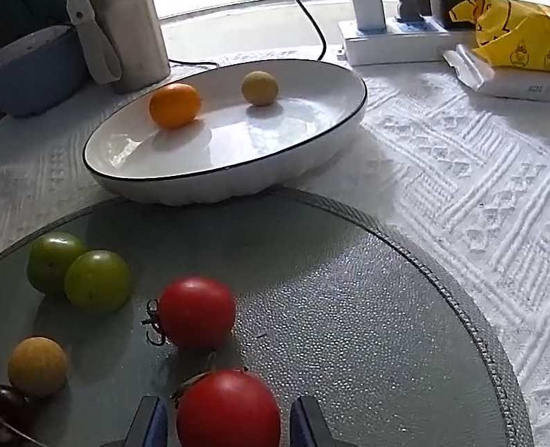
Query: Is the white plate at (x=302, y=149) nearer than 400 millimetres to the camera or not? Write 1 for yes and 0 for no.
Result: 1
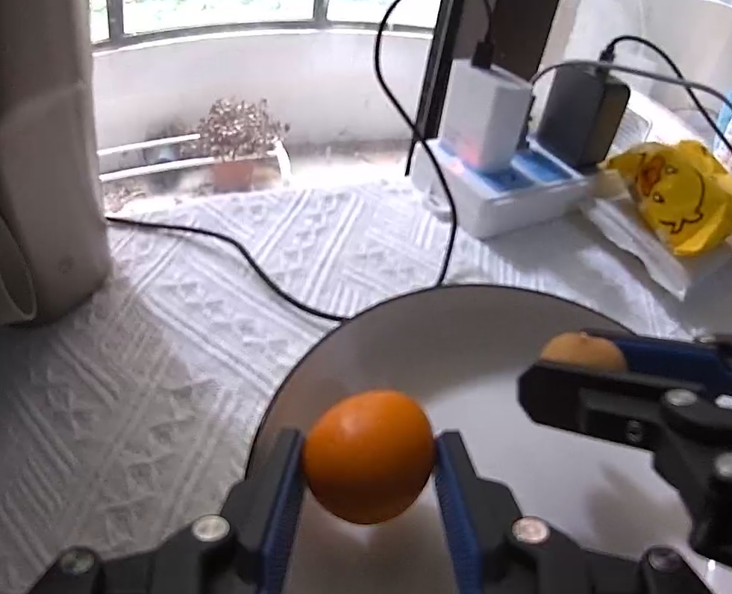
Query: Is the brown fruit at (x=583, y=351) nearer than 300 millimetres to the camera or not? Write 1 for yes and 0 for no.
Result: 1
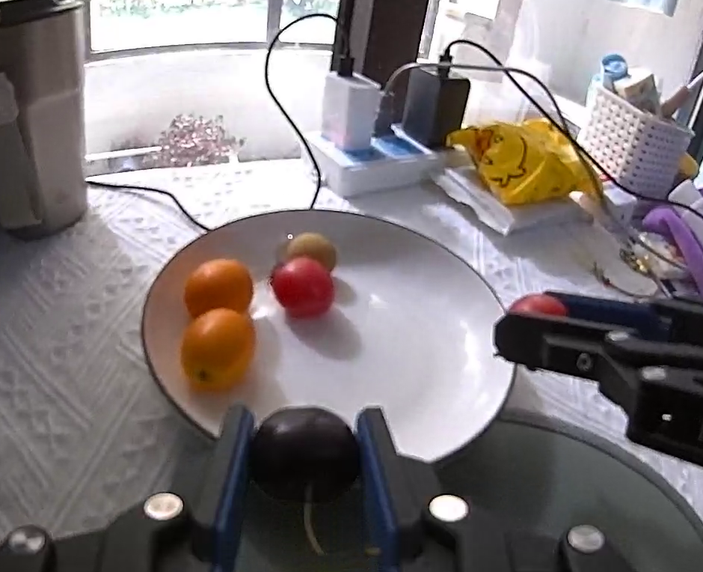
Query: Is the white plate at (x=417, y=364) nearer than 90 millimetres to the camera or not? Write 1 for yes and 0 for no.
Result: 0
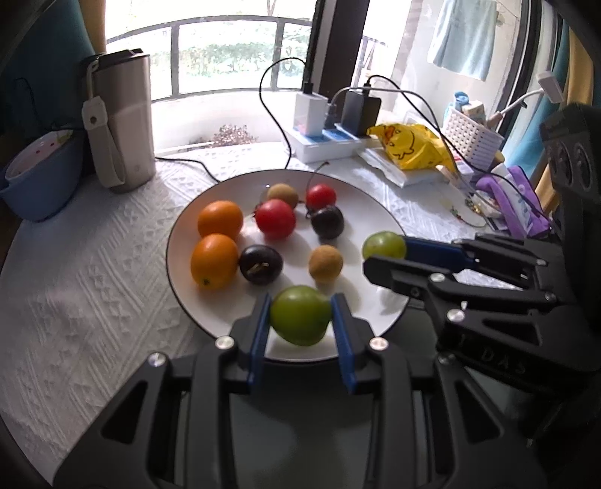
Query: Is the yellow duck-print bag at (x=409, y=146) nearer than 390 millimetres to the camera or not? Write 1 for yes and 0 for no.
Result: 1
